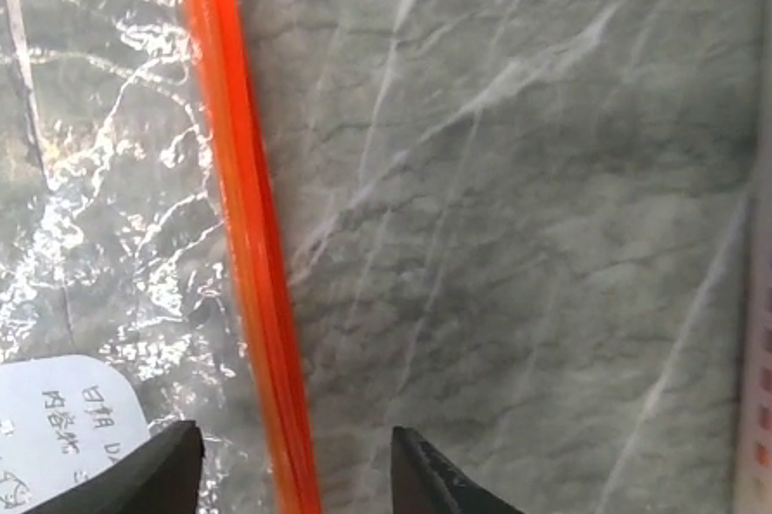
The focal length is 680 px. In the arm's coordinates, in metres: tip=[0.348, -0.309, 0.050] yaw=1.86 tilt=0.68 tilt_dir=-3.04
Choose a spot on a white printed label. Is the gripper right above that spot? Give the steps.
White printed label: pixel (33, 428)
Spot straight below the gripper: (281, 398)
Gap right in the image ≈ -0.066 m
Gap up in the image ≈ -0.008 m
Image right, in the arm's axes = (cos(yaw), sin(yaw)) = (cos(1.86), sin(1.86)) = (-0.285, 0.958)
Image up, in the arm's axes = (-sin(yaw), cos(yaw)) = (-0.958, -0.285)
Move = gap right × image right + gap up × image up = -0.066 × (-0.285, 0.958) + (-0.008) × (-0.958, -0.285) = (0.026, -0.061) m
New position = tip + move = (0.348, -0.309) + (0.026, -0.061) = (0.374, -0.370) m
Distance to move = √(0.026² + (-0.061)²) = 0.066 m
Lined up (within 0.02 m)? 0.066 ≥ 0.02, so no
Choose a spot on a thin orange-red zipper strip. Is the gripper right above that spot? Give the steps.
Thin orange-red zipper strip: pixel (295, 476)
Spot straight below the gripper: (281, 398)
Gap right in the image ≈ 0.004 m
Gap up in the image ≈ -0.023 m
Image right, in the arm's axes = (cos(yaw), sin(yaw)) = (cos(1.86), sin(1.86)) = (-0.285, 0.958)
Image up, in the arm's axes = (-sin(yaw), cos(yaw)) = (-0.958, -0.285)
Move = gap right × image right + gap up × image up = 0.004 × (-0.285, 0.958) + (-0.023) × (-0.958, -0.285) = (0.021, 0.010) m
New position = tip + move = (0.348, -0.309) + (0.021, 0.010) = (0.369, -0.299) m
Distance to move = √(0.021² + 0.010²) = 0.023 m
Lined up (within 0.02 m)? 0.023 ≥ 0.02, so no
